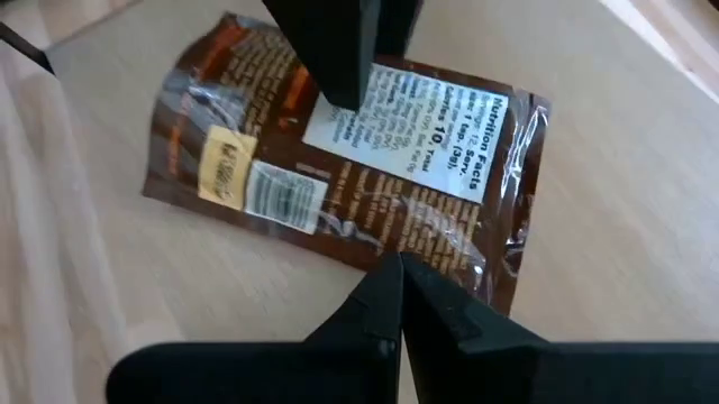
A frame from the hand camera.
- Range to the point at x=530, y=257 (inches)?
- About 10.2 inches.
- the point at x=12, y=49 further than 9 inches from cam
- Yes.
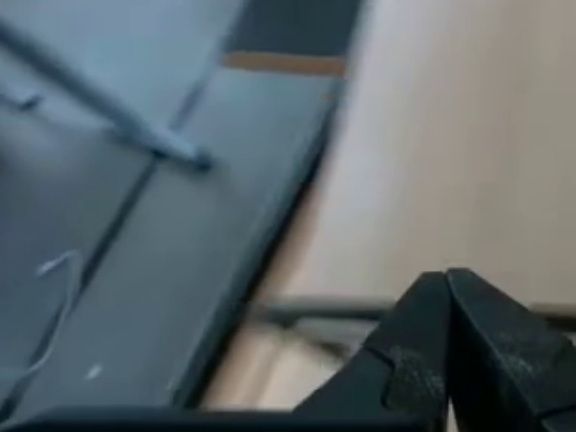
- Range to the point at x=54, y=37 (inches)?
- About 128.3 inches.
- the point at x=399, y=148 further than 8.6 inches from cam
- Yes.
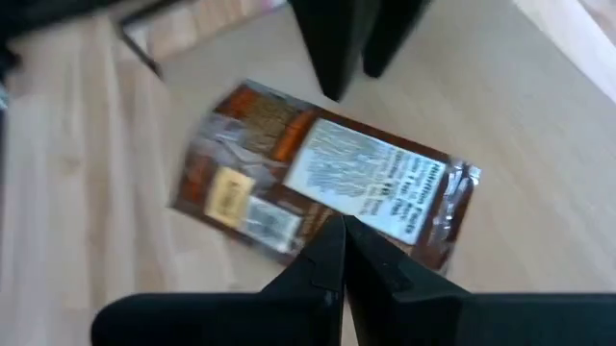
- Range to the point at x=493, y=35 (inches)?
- About 13.0 inches.
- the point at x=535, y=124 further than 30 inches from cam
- No.
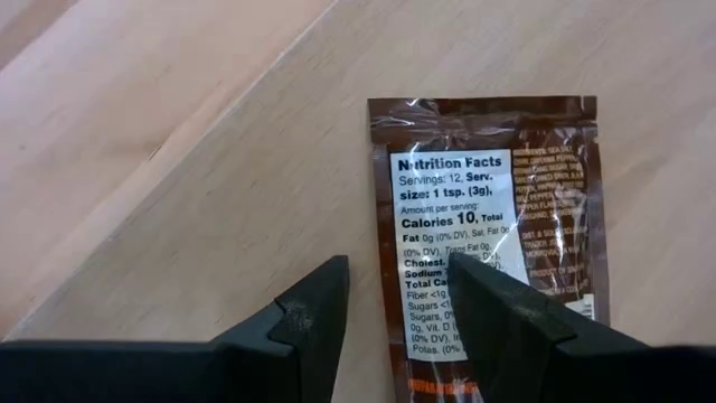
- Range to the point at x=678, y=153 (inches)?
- About 4.7 inches.
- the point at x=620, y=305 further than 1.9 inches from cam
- Yes.
